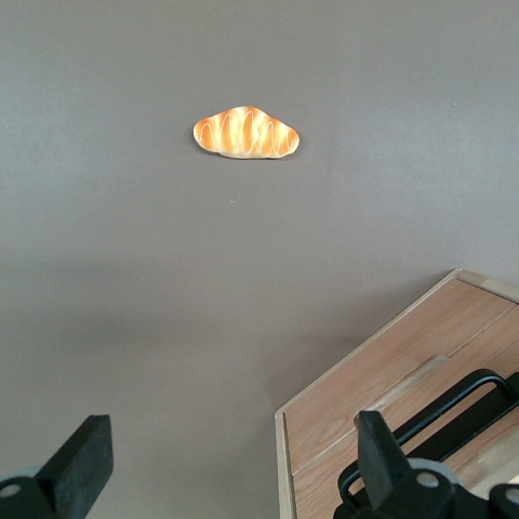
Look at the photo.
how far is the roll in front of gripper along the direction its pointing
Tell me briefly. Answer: Around 0.416 m to go.
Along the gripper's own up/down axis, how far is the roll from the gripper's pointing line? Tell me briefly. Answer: Around 0.160 m up, I think.
